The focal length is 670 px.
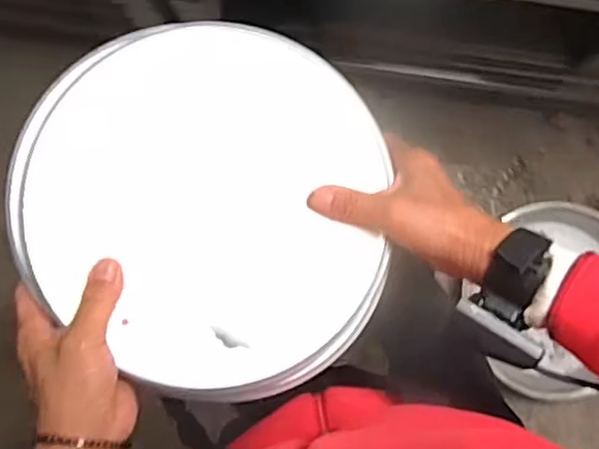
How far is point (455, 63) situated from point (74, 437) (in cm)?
103.9

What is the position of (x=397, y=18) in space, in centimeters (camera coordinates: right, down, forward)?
(18.2, -38.6, 123.0)

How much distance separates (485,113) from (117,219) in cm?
104.5

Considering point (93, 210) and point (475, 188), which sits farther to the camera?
point (475, 188)

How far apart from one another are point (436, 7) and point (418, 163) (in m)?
0.821

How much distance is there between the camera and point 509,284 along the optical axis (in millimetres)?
441

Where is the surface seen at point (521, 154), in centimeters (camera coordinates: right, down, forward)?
(47.1, -14.9, 139.3)

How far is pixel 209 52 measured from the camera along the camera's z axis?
494mm

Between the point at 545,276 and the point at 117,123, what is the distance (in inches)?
12.32

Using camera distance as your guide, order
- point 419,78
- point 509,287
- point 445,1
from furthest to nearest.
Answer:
point 419,78 → point 445,1 → point 509,287

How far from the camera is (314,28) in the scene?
1.223m

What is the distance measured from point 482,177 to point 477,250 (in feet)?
3.262

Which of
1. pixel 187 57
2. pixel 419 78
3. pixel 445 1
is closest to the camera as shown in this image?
pixel 187 57

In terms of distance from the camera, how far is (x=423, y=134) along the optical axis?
1373 millimetres

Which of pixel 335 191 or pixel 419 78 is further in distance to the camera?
pixel 419 78

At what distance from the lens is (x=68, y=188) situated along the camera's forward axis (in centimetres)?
47.8

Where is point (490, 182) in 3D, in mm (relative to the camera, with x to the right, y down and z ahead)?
(405, -90, 1399)

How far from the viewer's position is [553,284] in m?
0.424

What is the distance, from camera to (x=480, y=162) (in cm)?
139.4

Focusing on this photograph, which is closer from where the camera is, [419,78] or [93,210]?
[93,210]

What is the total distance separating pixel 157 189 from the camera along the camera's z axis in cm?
49.7

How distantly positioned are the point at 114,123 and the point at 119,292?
0.119 metres

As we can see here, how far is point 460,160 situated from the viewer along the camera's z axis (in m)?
1.394
